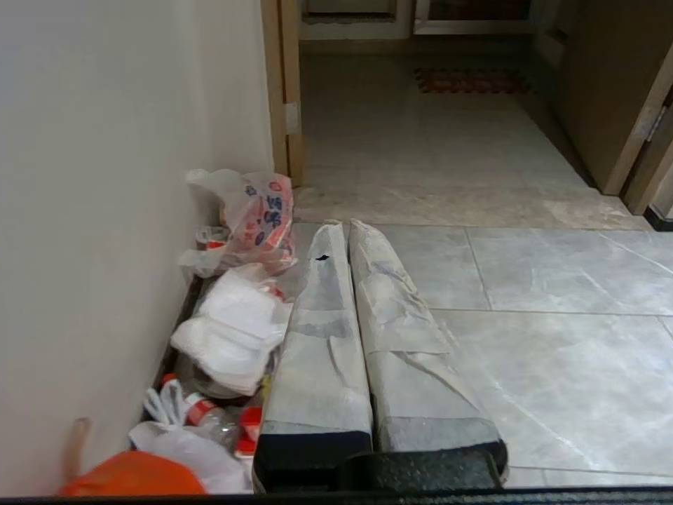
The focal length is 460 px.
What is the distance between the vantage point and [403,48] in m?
2.925

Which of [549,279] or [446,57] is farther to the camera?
[446,57]

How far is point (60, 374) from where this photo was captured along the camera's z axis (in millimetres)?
590

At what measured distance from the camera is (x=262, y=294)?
3.340 feet

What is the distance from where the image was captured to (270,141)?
4.411 feet

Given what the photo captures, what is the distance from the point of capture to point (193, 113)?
112.7 cm

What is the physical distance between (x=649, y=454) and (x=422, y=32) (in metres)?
2.487

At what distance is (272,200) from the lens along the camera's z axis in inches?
47.62

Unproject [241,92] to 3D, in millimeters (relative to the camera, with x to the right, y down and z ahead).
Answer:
(-252, -423, 1199)

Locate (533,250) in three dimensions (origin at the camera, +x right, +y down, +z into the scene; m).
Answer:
(0.574, -0.007, 1.379)

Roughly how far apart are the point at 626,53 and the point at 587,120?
0.920ft

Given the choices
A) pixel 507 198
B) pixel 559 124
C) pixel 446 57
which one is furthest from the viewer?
pixel 446 57

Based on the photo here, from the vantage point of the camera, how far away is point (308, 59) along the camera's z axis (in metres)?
2.806

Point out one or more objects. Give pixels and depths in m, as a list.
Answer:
- white bag [260, 217]: 1.167 m
- hallway floor [556, 337]: 1.118 m

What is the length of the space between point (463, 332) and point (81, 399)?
83.1cm

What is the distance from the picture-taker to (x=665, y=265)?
133.9 cm

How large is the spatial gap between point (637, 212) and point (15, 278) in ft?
5.529

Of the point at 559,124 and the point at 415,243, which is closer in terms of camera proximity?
the point at 415,243
